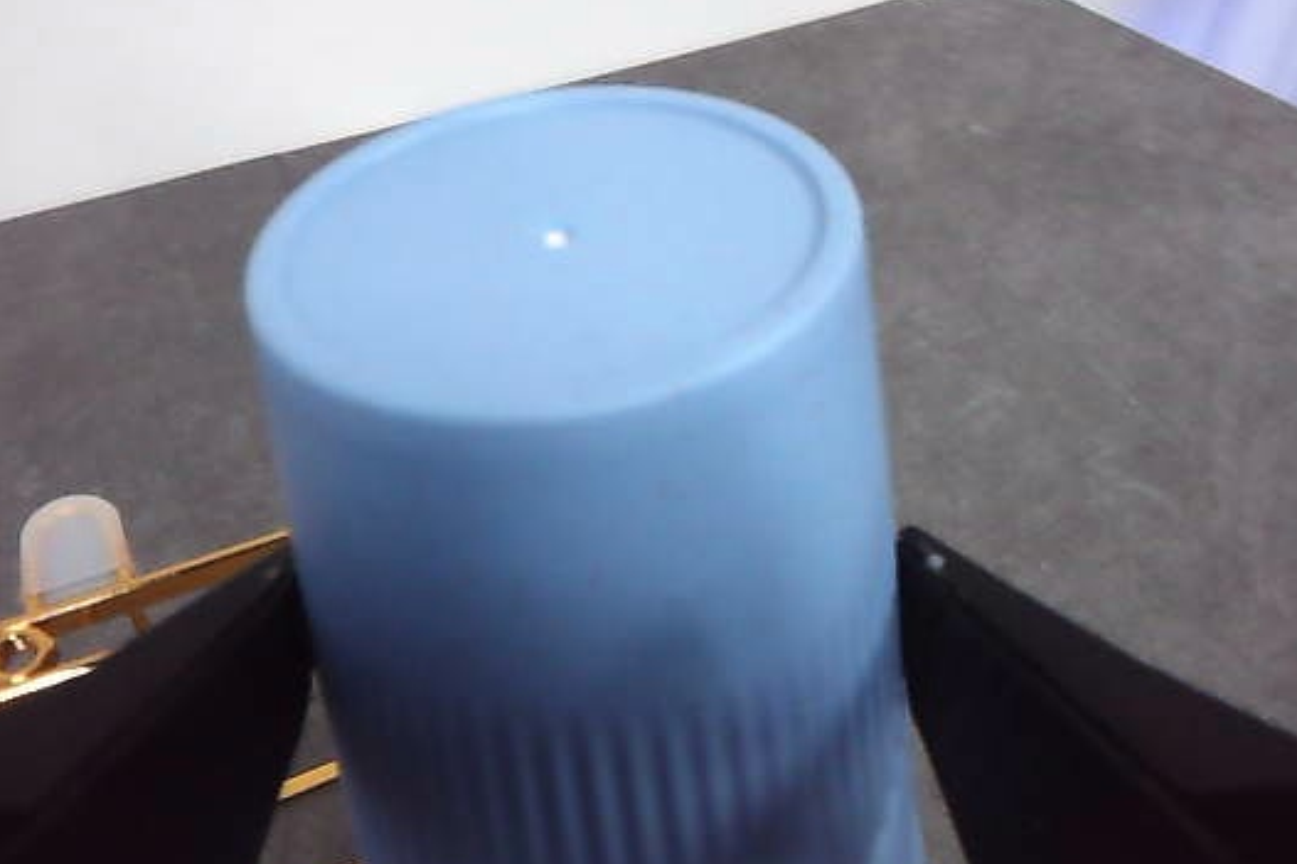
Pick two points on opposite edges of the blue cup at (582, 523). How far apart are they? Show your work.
True size: about 5.6 cm
Opposite edges: (295, 551), (888, 495)
Size in the image = sqrt((888 - 295)^2 + (551 - 495)^2) = 596 px
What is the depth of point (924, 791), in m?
0.35
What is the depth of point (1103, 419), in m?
0.48
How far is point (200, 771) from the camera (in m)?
0.10
